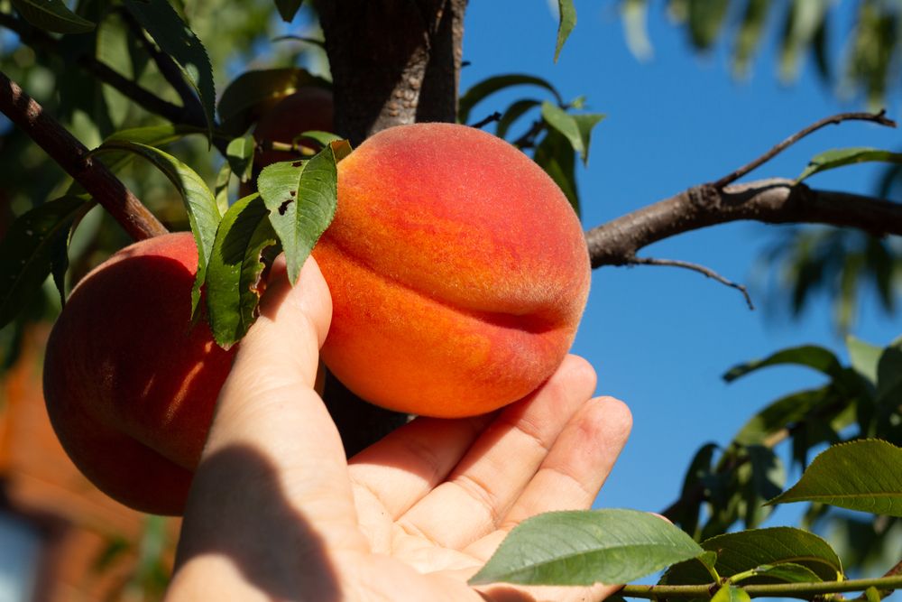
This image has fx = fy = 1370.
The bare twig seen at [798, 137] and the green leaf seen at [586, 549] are 20.2 cm apart.
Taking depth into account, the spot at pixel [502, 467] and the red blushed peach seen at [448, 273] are 8.8 cm apart.
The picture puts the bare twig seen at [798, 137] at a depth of 46.3 cm.
